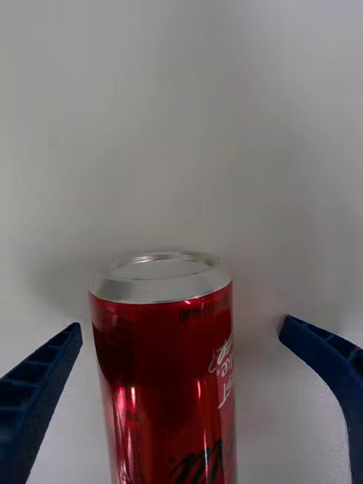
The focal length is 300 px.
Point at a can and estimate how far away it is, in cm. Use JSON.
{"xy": [164, 343], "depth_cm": 8.8}
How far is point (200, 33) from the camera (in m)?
0.116
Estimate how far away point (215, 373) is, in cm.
9.5
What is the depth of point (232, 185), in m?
0.124
